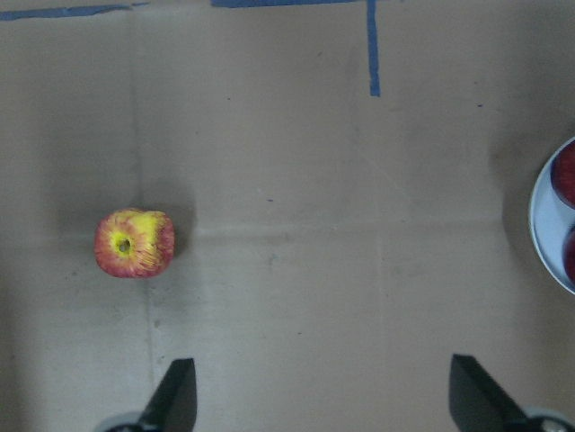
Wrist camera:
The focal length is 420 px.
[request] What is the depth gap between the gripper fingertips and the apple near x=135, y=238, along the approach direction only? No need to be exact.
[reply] 8 inches
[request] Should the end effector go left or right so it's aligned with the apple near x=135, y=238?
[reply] left
